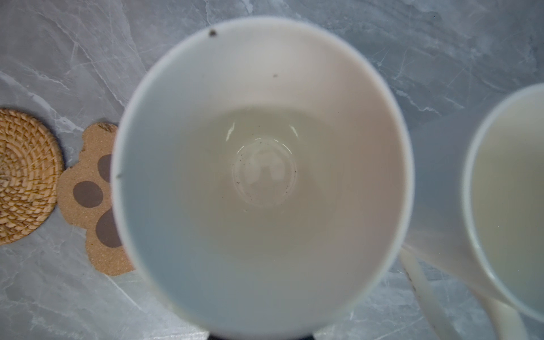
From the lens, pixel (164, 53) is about 177 mm away.
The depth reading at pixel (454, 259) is 76 mm.
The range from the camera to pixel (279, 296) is 64 mm.
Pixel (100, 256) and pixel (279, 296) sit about 169 mm from each other.
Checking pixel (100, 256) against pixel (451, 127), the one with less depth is pixel (451, 127).
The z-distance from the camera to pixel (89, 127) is 163 mm.
